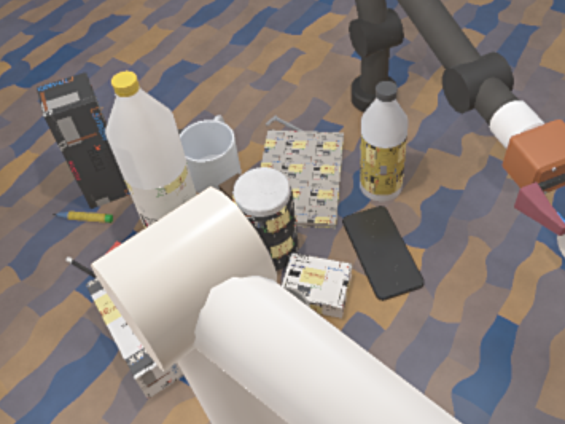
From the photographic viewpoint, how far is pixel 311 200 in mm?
991

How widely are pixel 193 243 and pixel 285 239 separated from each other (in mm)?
432

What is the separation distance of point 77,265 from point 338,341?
0.615m

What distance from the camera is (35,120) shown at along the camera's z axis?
117.4 cm

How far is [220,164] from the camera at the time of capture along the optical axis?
97.9 centimetres

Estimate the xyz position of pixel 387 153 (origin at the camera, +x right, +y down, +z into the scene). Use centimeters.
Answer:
(15.5, -8.6, 90.2)

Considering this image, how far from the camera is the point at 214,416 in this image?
569 mm

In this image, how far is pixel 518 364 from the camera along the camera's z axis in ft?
2.678

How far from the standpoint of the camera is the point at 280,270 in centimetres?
93.3

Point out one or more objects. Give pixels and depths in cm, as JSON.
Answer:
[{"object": "box", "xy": [83, 137], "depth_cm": 91.8}, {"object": "bottle", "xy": [382, 145], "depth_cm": 88.9}, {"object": "book", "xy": [307, 172], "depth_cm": 102.6}, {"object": "jar", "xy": [269, 211], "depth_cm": 81.7}]

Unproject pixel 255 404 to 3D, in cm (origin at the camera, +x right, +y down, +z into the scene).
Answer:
(-2.3, 16.5, 55.9)

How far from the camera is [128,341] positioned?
813 mm

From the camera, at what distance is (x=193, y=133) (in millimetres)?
1024
